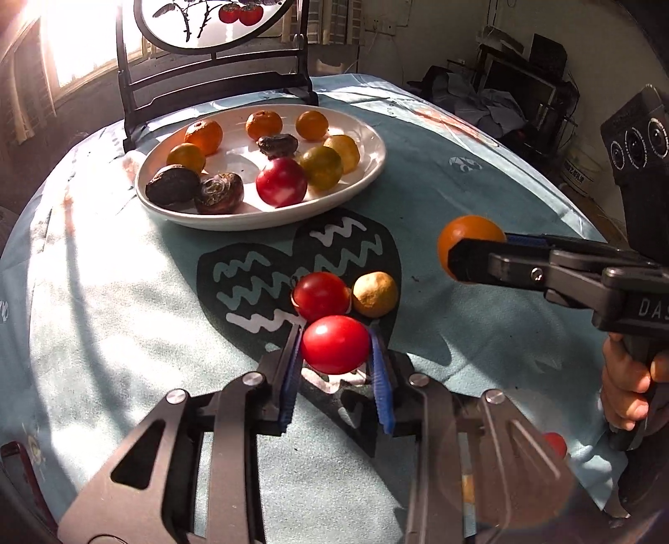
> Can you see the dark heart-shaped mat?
yes
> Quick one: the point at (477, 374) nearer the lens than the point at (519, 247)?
no
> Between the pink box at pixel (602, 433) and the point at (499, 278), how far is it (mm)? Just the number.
not in this picture
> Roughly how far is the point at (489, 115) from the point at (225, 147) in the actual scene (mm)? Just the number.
1069
